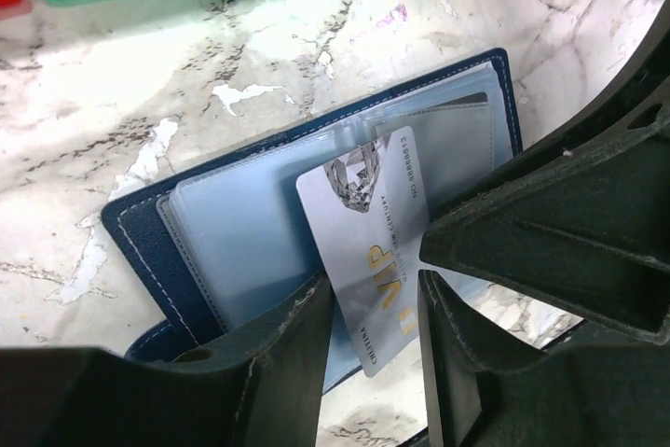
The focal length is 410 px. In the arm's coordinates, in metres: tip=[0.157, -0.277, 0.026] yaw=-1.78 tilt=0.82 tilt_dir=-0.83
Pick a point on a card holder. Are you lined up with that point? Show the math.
Card holder: at (146, 218)
Where the gripper would land if it went straight down: (370, 274)
Error right in the image ≈ -0.069 m
Error up in the image ≈ 0.028 m
Image right, in the arm's axes = (cos(yaw), sin(yaw)) = (cos(-1.78), sin(-1.78)) = (-0.208, -0.978)
Image up, in the arm's axes = (-sin(yaw), cos(yaw)) = (0.978, -0.208)
Move = error right * image right + error up * image up = -0.069 * (-0.208, -0.978) + 0.028 * (0.978, -0.208) = (0.042, 0.062) m
Goal = tip + move = (0.157, -0.277) + (0.042, 0.062) = (0.199, -0.215) m
Length of the move = sqrt(0.042^2 + 0.062^2) = 0.075 m
Lined up (within 0.02 m)? 0.075 >= 0.02, so no
